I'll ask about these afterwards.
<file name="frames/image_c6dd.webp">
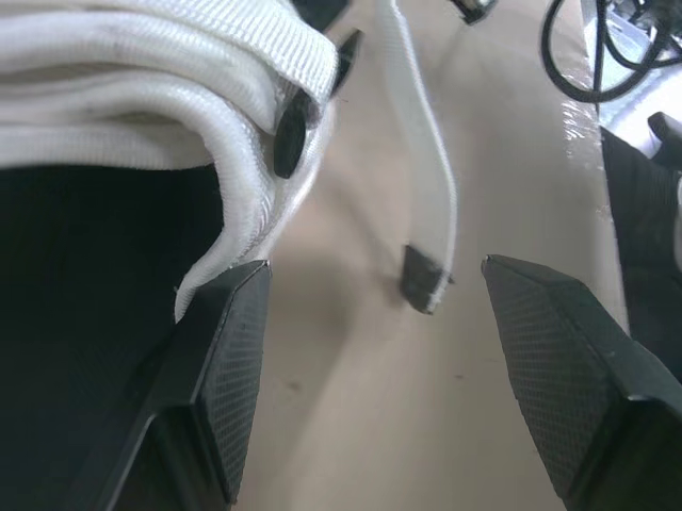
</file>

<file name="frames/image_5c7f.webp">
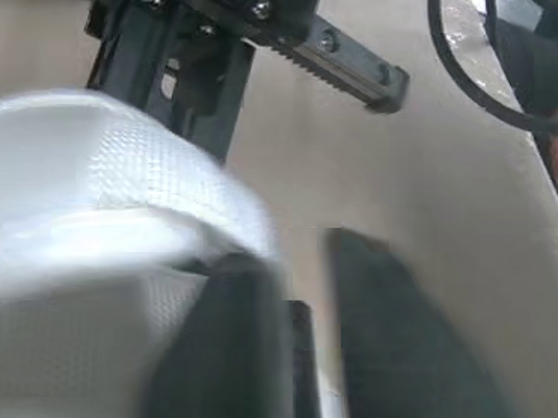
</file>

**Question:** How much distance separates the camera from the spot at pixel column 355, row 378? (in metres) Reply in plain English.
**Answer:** About 0.066 metres from the camera.

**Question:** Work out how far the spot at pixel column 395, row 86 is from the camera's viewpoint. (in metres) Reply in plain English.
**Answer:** 0.166 metres, roughly.

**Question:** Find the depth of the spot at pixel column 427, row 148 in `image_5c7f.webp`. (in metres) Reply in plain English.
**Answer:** Its depth is about 0.280 metres.

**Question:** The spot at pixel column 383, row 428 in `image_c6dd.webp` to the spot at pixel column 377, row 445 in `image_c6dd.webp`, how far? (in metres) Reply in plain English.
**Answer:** approx 0.006 metres

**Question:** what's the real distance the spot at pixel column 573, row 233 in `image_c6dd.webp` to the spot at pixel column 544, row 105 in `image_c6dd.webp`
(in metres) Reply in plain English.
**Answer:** It's about 0.111 metres.

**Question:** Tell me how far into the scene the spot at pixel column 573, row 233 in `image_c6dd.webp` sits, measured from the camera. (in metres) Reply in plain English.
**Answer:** I'd say 0.227 metres.

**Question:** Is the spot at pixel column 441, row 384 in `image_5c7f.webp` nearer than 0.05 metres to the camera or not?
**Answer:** no

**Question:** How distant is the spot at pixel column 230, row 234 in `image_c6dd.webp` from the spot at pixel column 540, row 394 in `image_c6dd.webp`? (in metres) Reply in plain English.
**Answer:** My estimate is 0.068 metres.

